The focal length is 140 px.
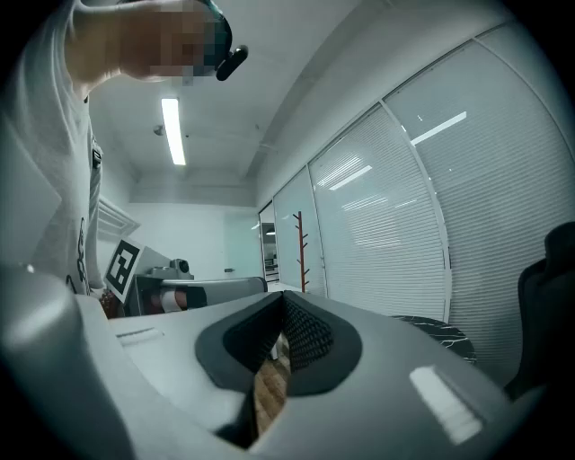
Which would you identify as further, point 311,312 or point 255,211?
point 255,211

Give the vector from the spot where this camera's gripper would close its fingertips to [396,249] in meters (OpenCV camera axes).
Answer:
(0.943, 0.136, 0.849)

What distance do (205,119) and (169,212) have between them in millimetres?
2170

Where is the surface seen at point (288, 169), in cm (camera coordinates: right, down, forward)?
(4.9, -106.4, 238.2)

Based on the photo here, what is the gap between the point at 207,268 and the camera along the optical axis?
2.794 meters

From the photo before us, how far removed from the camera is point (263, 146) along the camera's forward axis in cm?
278.5

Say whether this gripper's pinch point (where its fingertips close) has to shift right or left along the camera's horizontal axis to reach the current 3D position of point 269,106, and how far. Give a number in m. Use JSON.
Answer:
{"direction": "left", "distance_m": 0.297}

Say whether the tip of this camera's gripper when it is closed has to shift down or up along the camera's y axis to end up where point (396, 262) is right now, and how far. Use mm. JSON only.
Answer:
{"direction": "down", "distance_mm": 249}

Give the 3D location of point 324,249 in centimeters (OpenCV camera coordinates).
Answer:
(49.3, 28.5, 168.4)

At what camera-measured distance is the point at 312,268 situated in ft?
6.083

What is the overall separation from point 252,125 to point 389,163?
2.499 meters

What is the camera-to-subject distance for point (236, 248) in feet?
10.478

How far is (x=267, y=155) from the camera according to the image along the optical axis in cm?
316.8

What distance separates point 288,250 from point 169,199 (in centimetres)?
305.3

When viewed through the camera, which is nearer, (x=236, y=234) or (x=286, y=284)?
(x=286, y=284)

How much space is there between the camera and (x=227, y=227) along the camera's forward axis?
3.193m

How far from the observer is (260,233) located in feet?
11.567

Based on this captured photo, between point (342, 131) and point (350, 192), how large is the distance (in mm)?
789

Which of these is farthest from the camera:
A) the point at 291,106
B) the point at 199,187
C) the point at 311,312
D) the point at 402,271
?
the point at 199,187

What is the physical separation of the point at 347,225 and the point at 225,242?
274.5 centimetres

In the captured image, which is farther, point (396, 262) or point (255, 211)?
point (255, 211)

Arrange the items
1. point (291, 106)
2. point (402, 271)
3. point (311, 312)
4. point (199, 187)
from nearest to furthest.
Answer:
point (311, 312)
point (402, 271)
point (291, 106)
point (199, 187)

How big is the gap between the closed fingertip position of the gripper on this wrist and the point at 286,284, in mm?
2465

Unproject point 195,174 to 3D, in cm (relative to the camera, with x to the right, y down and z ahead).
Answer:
(-236.1, -136.3, 301.8)

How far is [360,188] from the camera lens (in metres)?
1.274

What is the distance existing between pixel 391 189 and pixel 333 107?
1.406m

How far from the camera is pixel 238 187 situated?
3506 millimetres
